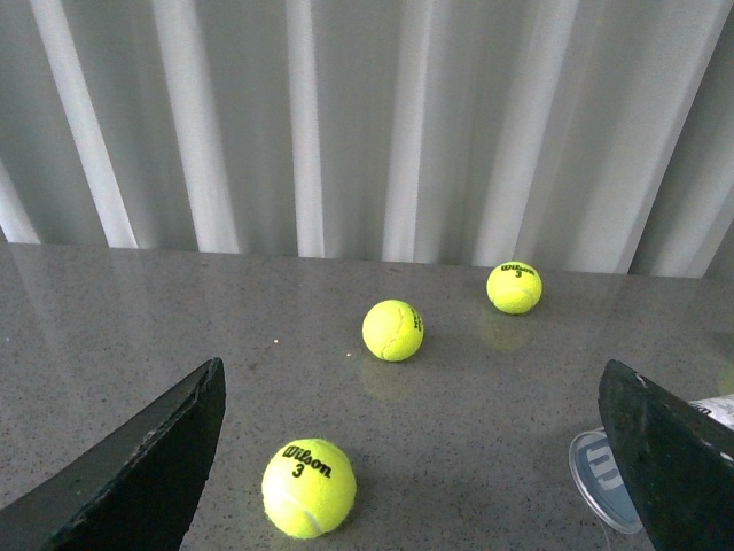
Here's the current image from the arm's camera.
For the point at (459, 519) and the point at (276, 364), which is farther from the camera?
point at (276, 364)
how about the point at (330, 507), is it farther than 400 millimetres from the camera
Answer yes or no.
No
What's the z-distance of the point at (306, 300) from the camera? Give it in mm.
619
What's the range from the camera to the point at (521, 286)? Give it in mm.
580
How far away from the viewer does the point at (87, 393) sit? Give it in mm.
455
